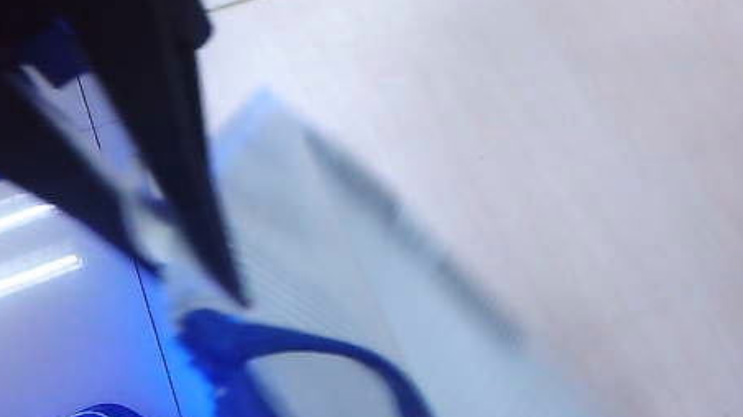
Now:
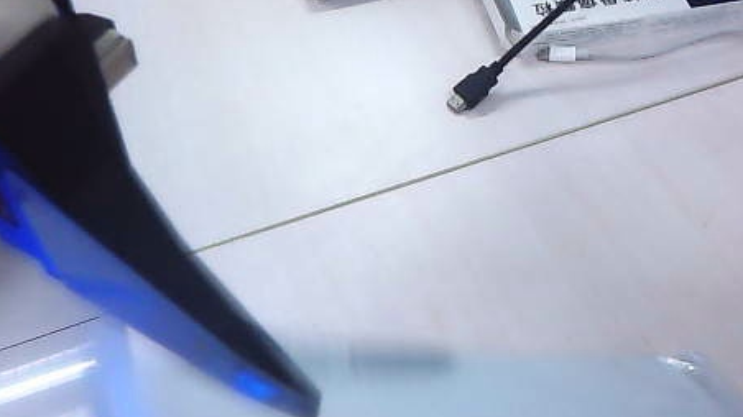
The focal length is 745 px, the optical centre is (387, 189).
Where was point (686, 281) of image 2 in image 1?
[664, 44]
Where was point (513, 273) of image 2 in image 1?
[499, 38]
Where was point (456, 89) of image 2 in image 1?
out of view
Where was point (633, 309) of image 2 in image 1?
[613, 70]
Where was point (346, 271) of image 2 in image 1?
[334, 38]
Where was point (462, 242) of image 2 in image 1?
[449, 9]
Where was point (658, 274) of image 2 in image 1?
[638, 38]
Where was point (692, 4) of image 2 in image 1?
out of view
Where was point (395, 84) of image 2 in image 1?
out of view
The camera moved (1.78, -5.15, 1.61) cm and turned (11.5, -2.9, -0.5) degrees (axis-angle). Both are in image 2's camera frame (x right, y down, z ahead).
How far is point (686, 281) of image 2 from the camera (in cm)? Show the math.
In image 1: (664, 44)
Lens distortion: small
Without the rotation = (664, 44) rotated by (-11.5, 2.9, 0.5) degrees = (703, 197)
Parallax in y = 197 - 281 = -84 px
Pixels from centre = 197 - 189 = 8 px
Depth = (focal length · move down - pixels from centre · move ahead) / parallax = (745 · (-5.15) - 8 · 1.61) / (-84) = (-3836.75 - 12.88) / (-84) = -3849.63 / (-84) = 45.8 cm
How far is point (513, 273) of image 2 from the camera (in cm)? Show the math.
In image 1: (499, 38)
Lens distortion: small
Without the rotation = (499, 38) rotated by (-11.5, 2.9, 0.5) degrees = (536, 190)
Parallax in y = 190 - 273 = -83 px
Pixels from centre = 190 - 189 = 1 px
Depth = (focal length · move down - pixels from centre · move ahead) / parallax = (745 · (-5.15) - 1 · 1.61) / (-83) = (-3836.75 - 1.61) / (-83) = -3838.36 / (-83) = 46.2 cm
